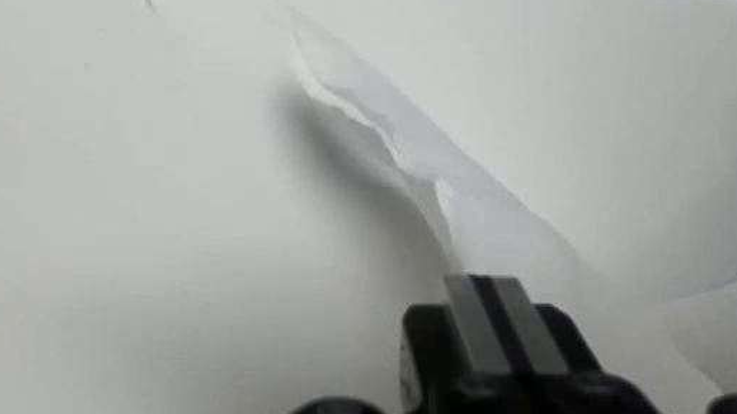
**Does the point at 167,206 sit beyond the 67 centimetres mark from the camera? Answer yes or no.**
No.

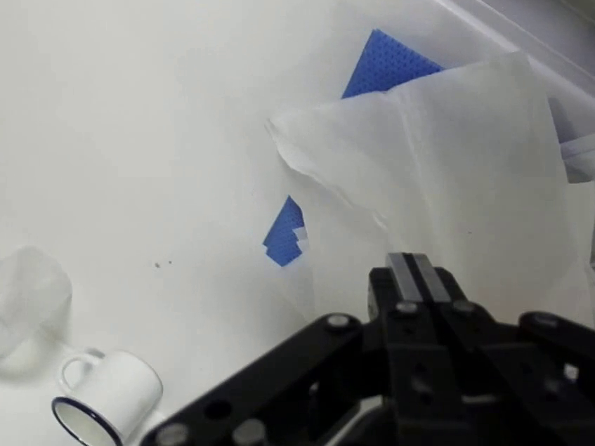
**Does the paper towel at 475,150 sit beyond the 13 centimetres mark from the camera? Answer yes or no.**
Yes.

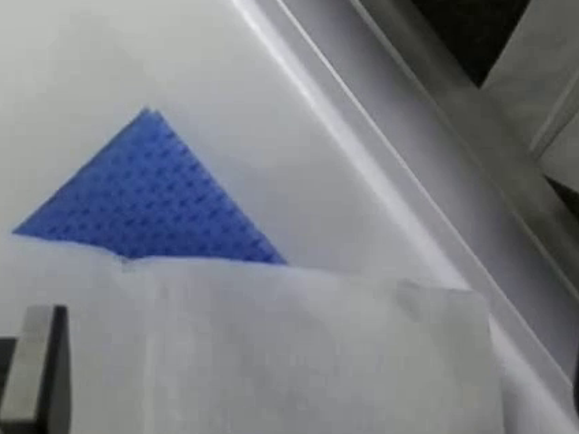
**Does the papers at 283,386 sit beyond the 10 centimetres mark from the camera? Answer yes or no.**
Yes.

